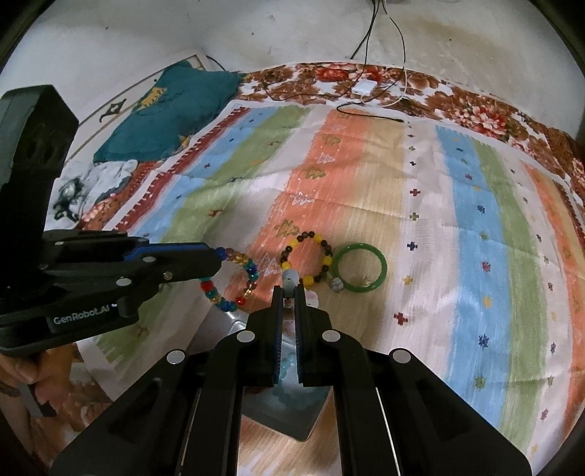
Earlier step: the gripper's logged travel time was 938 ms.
Query: Is the small white charger block near (366, 87) more distant from the camera than 33 cm? Answer yes or no.
Result: yes
Query: How long would a straight line from the small white charger block near (366, 87) to the teal cushion near (172, 110) be, in cm? Leave out the unit.
Result: 69.9
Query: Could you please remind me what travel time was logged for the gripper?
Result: The logged travel time was 938 ms.
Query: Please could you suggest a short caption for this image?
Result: Gripper above bracelets on striped cloth
Query: Depth order question: does the teal cushion near (172, 110) come after point (280, 87) going away from the camera? Answer yes or no.
Result: no
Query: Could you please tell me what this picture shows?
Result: It shows a black gripper over a light-coloured container and some beaded bracelets on a striped cloth patterned with stars.
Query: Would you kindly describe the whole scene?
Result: A striped, star-patterned cloth is spread over a surface, with beaded bracelets, a green ring-shaped band and a pale container near a black gripper. A teal cushion or folded cloth lies at the upper left, and a white block with dark cables rests near the far edge. Part of a person's hand is visible at the left, and a plain pale wall is behind.
